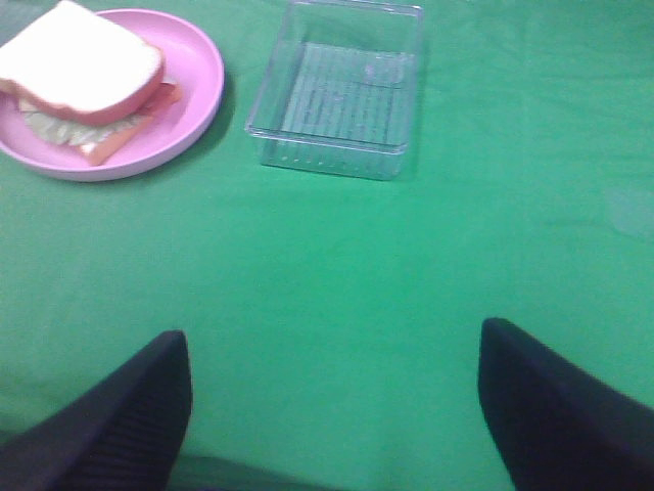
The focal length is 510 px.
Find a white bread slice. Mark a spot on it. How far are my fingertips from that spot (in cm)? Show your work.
Where the fingertips would meet: at (327, 359), depth ~ 12.0 cm
White bread slice: at (74, 63), depth ~ 44.2 cm
Ahead = object depth - fingertip depth = 44.2 - 12.0 = 32.2 cm
Right of the fingertips ~ -21.7 cm
Down from the fingertips ~ -17.1 cm
Straight-line distance = sqrt(ahead**2 + right**2 + down**2) = sqrt(32.2**2 + (-21.7)**2 + (-17.1)**2) = 42.4 cm
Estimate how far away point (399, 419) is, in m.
0.332
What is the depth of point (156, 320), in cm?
36.4
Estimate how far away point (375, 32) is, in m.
0.541
